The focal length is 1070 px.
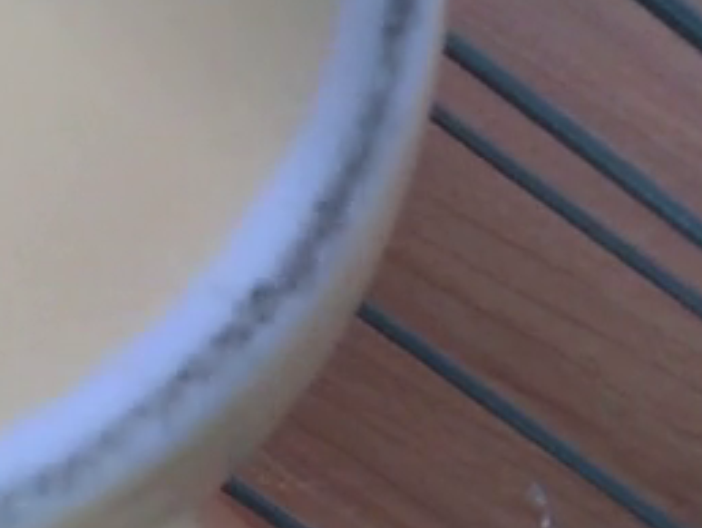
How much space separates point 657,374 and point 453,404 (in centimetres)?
3.7

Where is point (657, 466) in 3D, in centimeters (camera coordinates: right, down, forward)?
(5.1, 3.4, 18.8)

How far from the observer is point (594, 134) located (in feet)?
0.627

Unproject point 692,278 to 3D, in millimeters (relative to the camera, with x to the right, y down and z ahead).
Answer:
(58, 3, 194)

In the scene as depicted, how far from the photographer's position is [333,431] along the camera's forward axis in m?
0.171

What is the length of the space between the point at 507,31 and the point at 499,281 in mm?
43

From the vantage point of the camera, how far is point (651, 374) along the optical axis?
18.9 cm

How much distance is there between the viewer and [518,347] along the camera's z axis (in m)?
0.182

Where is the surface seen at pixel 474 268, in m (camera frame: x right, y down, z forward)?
(0.020, 0.001, 0.182)

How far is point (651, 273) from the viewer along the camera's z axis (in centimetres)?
19.1

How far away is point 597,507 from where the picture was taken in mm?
183

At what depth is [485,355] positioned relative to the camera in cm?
18.1

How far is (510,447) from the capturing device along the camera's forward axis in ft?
0.590

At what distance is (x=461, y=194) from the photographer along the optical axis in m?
0.182
